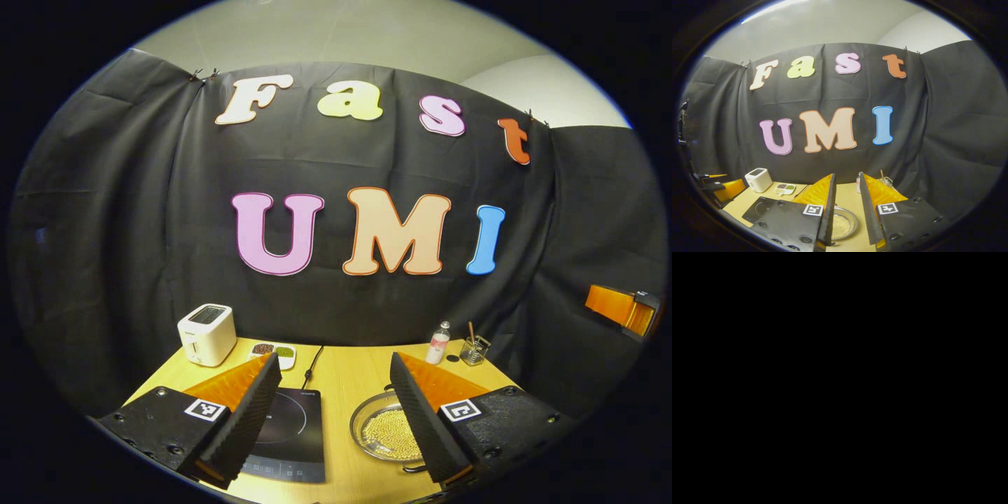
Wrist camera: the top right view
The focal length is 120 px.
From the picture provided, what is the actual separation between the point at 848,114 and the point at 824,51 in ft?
2.148

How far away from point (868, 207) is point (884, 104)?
31.55 inches

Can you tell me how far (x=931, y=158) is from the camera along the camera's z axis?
607 mm

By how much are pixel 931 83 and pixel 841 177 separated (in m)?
1.149

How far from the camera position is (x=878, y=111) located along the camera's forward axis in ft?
2.470

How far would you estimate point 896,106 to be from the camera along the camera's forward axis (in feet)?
2.511

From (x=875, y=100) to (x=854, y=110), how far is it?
182 mm

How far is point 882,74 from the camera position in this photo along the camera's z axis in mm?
753

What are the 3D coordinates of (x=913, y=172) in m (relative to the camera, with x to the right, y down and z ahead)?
(0.640, 0.459, 0.746)

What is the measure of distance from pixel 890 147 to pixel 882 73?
2.181ft

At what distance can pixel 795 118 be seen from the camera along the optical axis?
73.7 centimetres

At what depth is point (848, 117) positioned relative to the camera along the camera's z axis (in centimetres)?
74.3

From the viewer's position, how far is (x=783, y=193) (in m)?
0.594

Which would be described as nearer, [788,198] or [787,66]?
[788,198]

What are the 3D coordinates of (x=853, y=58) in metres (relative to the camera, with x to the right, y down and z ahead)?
(0.107, -0.628, 0.754)

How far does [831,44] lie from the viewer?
0.746 metres

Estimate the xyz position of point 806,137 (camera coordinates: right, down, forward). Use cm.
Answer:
(-23.4, 9.4, 74.7)

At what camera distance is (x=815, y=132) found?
2.426ft

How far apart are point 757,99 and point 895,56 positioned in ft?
4.074

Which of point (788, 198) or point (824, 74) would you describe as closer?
point (788, 198)

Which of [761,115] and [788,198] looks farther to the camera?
[761,115]
